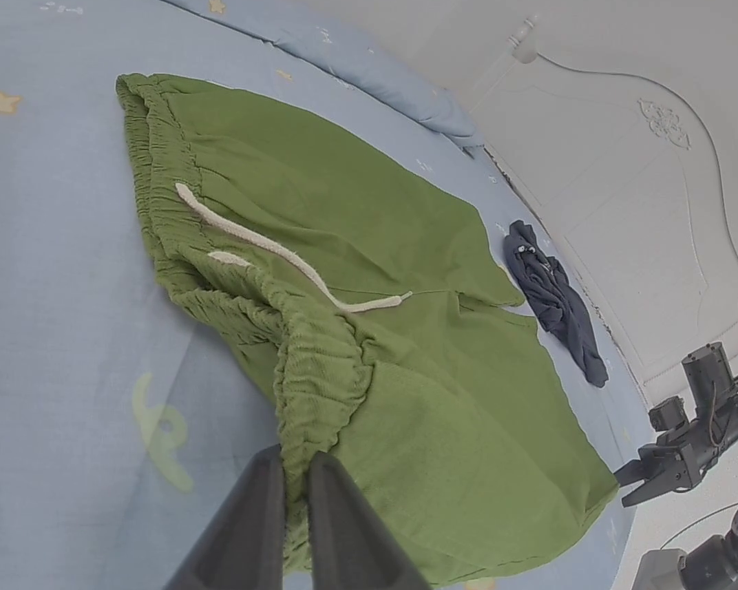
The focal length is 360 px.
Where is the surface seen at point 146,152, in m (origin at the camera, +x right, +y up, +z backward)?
(-0.134, 0.088, -0.180)

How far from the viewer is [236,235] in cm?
17.5

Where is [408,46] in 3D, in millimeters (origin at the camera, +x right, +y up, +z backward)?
(268, 1314, -1676)

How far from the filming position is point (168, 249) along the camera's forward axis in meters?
0.149

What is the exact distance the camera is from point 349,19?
1410 millimetres

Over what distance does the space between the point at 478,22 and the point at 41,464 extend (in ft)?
6.625

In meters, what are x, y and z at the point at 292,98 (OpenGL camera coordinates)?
(-0.093, 0.260, -0.423)

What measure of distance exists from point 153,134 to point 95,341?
0.138m

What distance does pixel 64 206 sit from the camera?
135 mm

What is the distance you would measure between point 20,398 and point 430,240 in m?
0.355

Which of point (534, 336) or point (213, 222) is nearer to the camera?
point (213, 222)

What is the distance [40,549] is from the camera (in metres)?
0.070

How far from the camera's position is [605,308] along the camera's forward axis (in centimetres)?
106.4

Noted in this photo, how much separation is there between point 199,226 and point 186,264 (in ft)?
0.082

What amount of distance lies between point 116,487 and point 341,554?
0.095 meters

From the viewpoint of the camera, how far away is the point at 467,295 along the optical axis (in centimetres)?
34.7

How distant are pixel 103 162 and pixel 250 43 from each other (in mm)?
449

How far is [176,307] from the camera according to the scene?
0.155 m

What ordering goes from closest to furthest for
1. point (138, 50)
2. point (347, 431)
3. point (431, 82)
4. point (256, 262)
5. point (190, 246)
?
point (347, 431) → point (190, 246) → point (256, 262) → point (138, 50) → point (431, 82)

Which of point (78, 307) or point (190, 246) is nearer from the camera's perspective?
point (78, 307)

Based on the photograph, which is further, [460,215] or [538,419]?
[460,215]

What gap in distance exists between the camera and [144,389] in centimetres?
12.6

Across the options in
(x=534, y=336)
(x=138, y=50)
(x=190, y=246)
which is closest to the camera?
(x=190, y=246)
